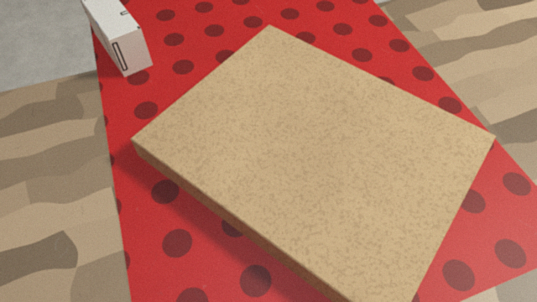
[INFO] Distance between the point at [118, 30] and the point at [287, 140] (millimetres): 164
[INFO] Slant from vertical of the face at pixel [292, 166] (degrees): 90
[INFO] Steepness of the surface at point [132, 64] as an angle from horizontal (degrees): 90
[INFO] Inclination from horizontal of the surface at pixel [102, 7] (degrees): 0
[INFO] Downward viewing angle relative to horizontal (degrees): 56
